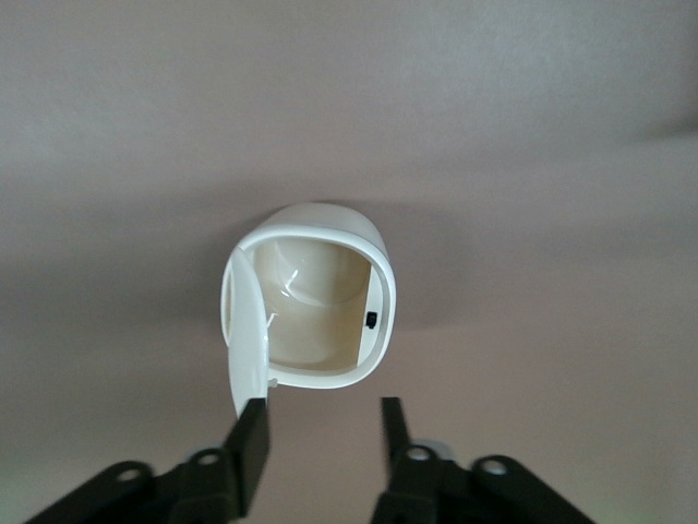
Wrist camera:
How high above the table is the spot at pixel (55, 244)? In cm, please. 0.0
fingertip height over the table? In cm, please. 29.3
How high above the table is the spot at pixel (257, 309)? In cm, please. 14.4
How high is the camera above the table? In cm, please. 42.3
